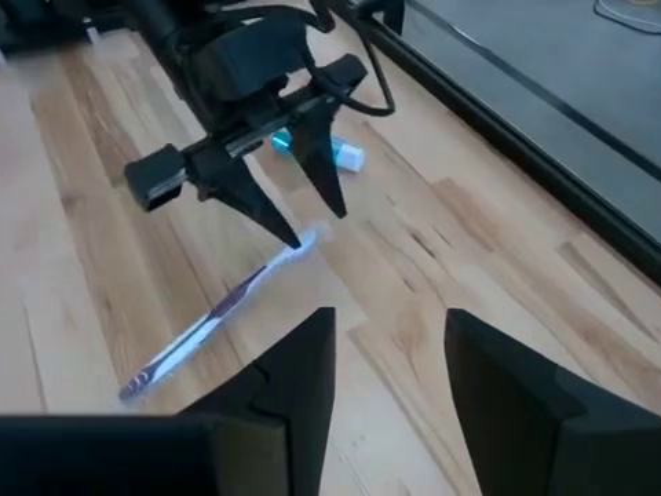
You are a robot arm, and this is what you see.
**Question:** Is the spot at pixel (328,171) nearer the camera than the spot at pixel (368,102), or is it the reverse?
**Answer:** The spot at pixel (328,171) is nearer.

**Question:** what is distance between the spot at pixel (649,205) and the spot at pixel (328,171)
**Answer:** I get 178.3 cm.

**Question:** Given the spot at pixel (439,196) and the spot at pixel (649,205), return the one farther from the camera.
**Answer:** The spot at pixel (649,205) is the farther one.

**Question:** Between the spot at pixel (596,28) and the spot at pixel (368,102), what's the distance?
**Answer:** 270.4 cm or so.

**Question:** Is the spot at pixel (596,28) farther from the camera than the spot at pixel (2,237), or is it the other way around?
**Answer:** The spot at pixel (596,28) sits farther back.

**Question:** Work out how far the spot at pixel (577,64) is from the camera's viewpoint.
**Answer:** I'd say 225.1 cm.

